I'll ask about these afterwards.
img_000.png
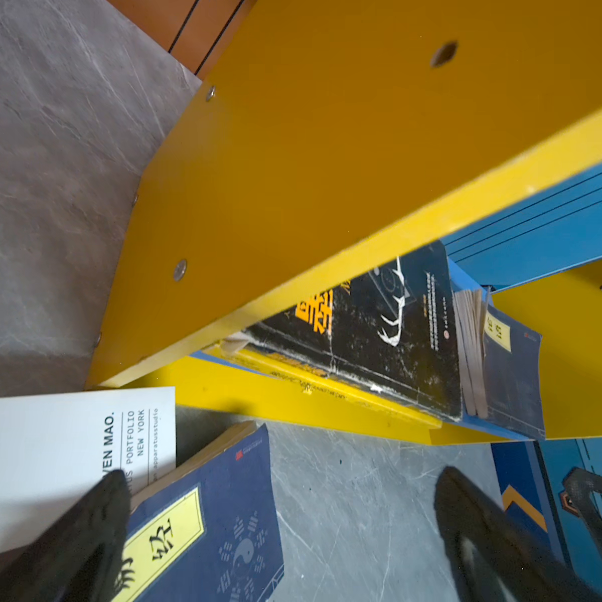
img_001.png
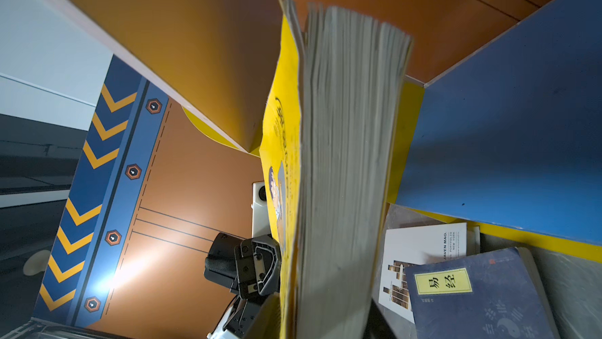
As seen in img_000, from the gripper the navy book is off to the left.
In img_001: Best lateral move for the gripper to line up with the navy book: right.
